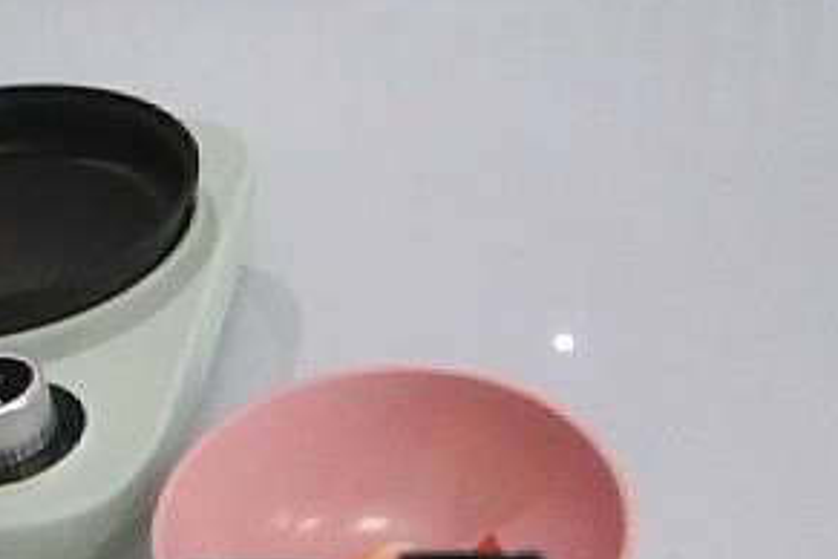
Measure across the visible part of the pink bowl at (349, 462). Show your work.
Physical span ~ 12.8 cm
Edges: (170, 476), (624, 494)
Apparent span = sqrt((624 - 170)**2 + (494 - 476)**2) = 454 px
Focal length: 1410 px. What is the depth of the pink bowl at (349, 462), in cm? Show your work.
Distance from the camera = focal length * physical span / apparent span = 1410 * 12.8 / 454 = 39.8 cm
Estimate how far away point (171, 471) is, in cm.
43.7
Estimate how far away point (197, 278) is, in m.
0.497
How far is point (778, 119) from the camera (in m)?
0.694
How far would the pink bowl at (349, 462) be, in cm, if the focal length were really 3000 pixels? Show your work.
Distance from the camera = focal length * physical span / apparent span = 3000 * 12.8 / 454 = 84.6 cm
